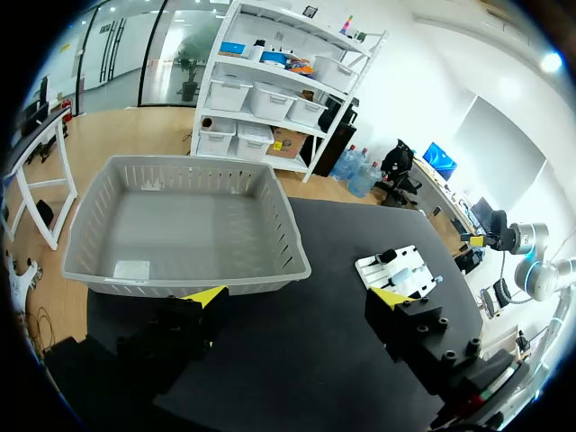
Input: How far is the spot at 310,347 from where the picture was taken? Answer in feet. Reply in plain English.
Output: The spot at 310,347 lies at roughly 0.8 feet from the camera.
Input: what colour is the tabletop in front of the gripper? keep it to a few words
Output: black or dark grey
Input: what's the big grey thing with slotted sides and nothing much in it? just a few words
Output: a plastic basket
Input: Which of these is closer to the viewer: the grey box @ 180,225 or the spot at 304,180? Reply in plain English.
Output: In this photo, of the grey box @ 180,225 and the spot at 304,180, the one closer to the camera is the grey box @ 180,225.
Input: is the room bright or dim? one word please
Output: bright
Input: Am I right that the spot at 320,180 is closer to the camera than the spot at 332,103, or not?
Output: no
